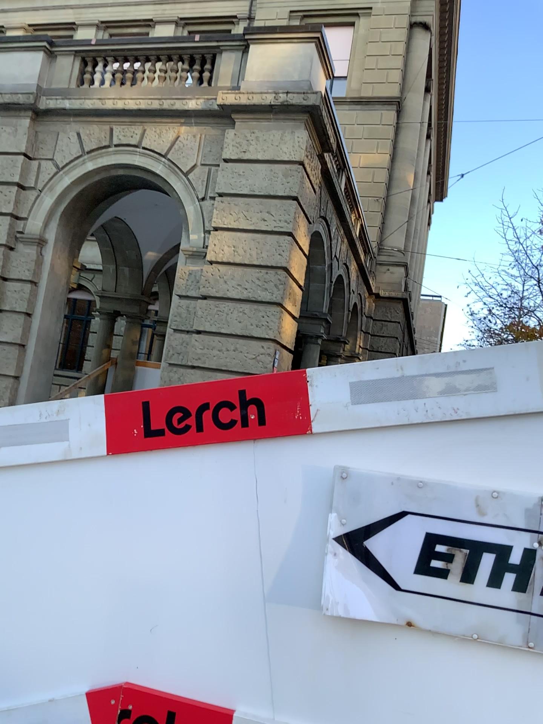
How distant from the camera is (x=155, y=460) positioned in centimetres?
143

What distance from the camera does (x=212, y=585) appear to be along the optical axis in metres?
1.36

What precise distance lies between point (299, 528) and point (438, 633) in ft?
1.15

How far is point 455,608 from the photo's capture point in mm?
1227

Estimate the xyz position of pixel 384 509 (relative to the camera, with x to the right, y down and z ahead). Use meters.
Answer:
(0.24, 0.32, 1.26)

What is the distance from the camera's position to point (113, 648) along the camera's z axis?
1391 mm

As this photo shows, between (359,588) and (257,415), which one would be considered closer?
(359,588)

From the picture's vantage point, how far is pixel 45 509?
1483 mm

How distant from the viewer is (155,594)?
1.38 metres

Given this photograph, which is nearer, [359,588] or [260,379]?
[359,588]

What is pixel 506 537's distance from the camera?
1.20 m

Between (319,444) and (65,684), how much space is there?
0.83m

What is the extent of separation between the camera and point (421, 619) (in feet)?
4.06

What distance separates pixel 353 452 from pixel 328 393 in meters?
0.14

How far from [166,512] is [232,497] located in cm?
16

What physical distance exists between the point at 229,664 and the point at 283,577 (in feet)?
0.75

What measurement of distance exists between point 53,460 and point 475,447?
39.1 inches

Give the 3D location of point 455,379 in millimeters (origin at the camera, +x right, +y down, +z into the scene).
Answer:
(393, 53, 1278)

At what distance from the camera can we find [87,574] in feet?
4.69

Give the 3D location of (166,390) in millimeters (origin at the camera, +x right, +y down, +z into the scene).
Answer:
(-247, 86, 1433)
